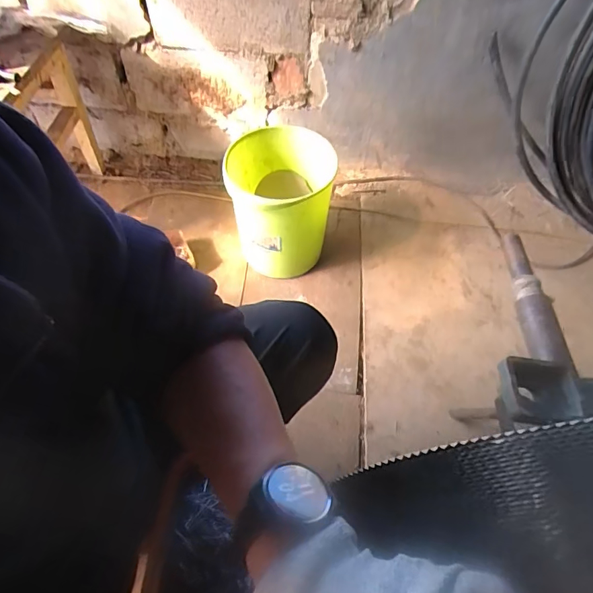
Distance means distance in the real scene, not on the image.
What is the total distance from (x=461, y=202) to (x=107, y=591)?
44.46 inches

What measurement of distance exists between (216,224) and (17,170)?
949 mm

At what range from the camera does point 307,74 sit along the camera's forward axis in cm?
106.3

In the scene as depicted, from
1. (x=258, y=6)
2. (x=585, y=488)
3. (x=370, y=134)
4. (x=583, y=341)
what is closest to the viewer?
(x=585, y=488)

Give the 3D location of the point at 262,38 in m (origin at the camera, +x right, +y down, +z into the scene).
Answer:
(-0.075, -0.572, 1.006)

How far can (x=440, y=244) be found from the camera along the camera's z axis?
116.7 cm

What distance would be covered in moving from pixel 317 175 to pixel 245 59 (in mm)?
309

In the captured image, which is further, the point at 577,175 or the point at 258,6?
the point at 577,175

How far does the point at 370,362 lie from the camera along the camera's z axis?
3.303ft

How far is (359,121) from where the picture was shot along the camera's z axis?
1.142m

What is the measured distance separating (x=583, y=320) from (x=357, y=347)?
535mm

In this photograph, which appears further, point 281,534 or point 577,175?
point 577,175

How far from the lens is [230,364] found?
356 mm

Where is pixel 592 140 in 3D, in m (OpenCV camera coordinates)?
(0.683, -0.359, 1.046)

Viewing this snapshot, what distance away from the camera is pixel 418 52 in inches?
40.21

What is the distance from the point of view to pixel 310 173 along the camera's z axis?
3.464 ft

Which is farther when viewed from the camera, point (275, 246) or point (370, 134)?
point (370, 134)

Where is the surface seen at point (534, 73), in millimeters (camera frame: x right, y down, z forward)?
(537, -503, 1024)

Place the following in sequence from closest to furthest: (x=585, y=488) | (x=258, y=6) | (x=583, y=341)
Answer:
(x=585, y=488), (x=258, y=6), (x=583, y=341)

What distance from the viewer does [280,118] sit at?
3.857 feet

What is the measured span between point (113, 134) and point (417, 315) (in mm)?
933

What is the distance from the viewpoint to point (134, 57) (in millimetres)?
1055

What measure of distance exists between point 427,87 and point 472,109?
0.407ft
